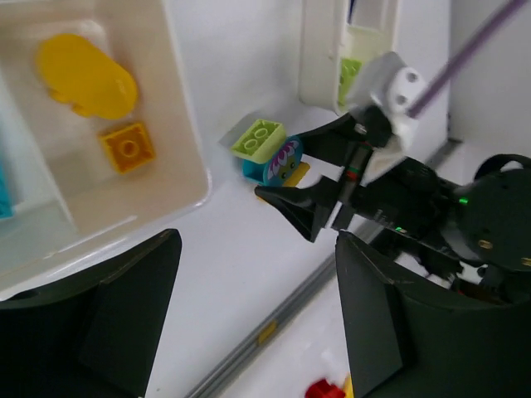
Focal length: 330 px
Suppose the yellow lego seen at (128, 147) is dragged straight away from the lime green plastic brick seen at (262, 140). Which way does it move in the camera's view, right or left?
Left
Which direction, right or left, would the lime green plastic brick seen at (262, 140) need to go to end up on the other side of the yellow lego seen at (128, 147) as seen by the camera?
Left
